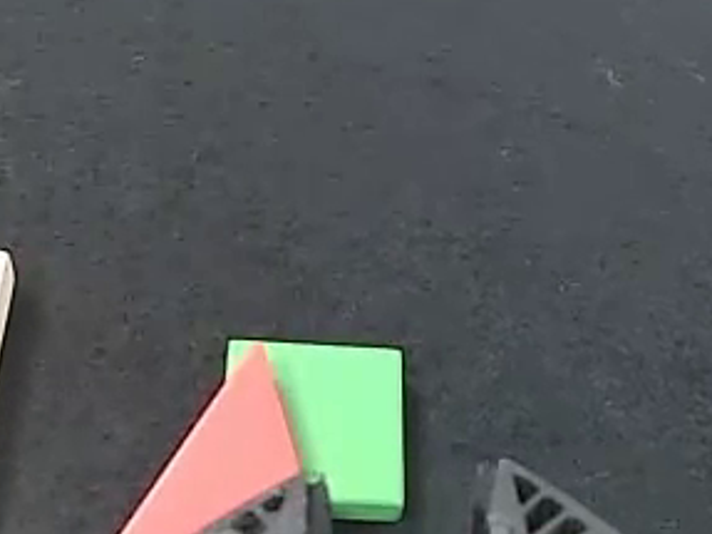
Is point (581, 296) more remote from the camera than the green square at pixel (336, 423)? Yes.
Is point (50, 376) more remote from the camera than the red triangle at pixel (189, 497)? Yes.
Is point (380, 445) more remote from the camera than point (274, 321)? No.
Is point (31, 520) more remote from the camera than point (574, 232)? No.
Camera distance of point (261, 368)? The estimated depth of point (261, 368) from the camera is 20.0 cm.
